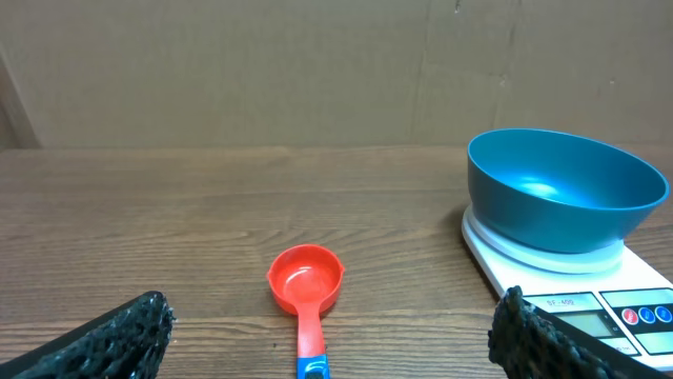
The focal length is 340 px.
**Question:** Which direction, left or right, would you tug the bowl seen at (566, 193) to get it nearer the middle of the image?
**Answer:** left

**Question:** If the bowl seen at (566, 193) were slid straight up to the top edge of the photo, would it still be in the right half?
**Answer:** yes

